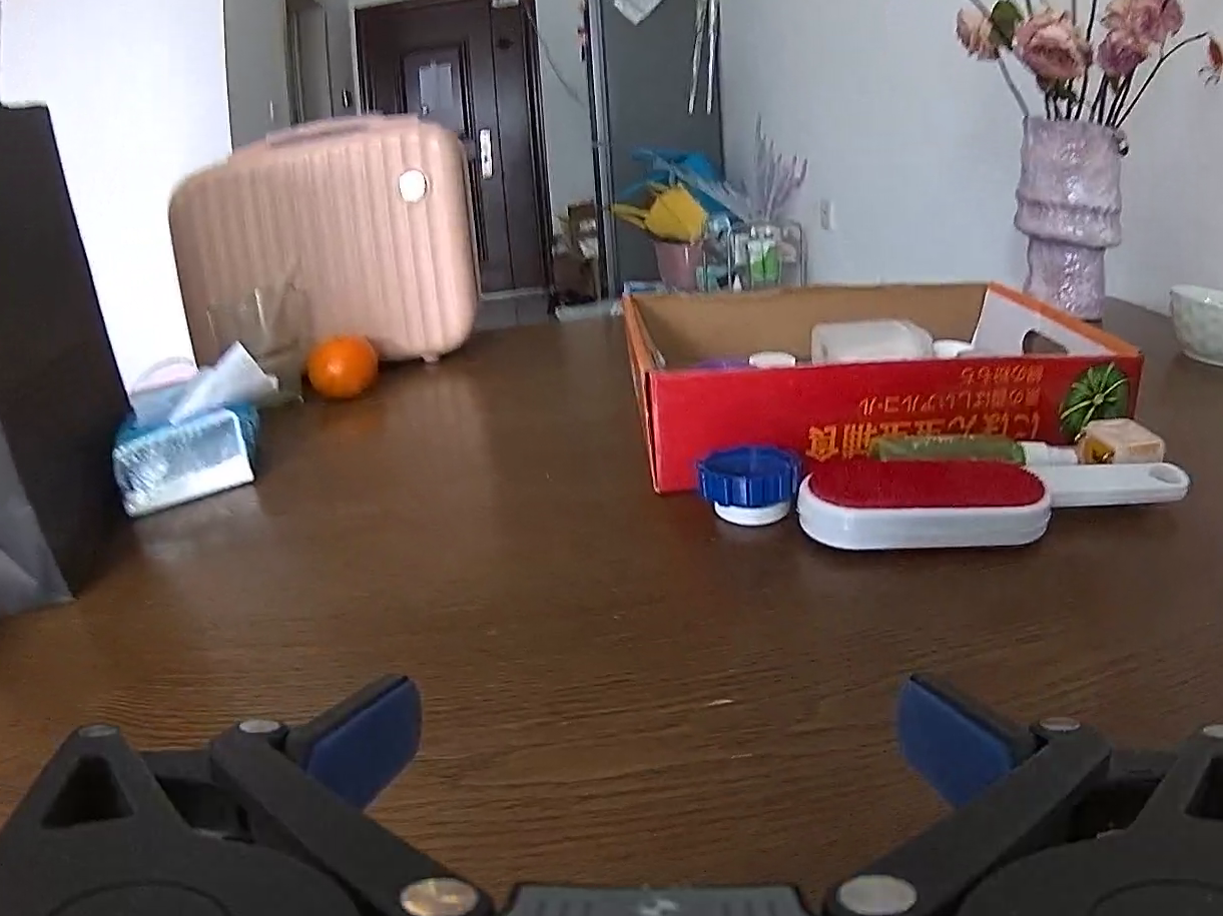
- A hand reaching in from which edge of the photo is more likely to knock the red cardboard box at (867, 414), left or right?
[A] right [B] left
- A
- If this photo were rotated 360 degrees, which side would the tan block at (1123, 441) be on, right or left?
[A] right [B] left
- A
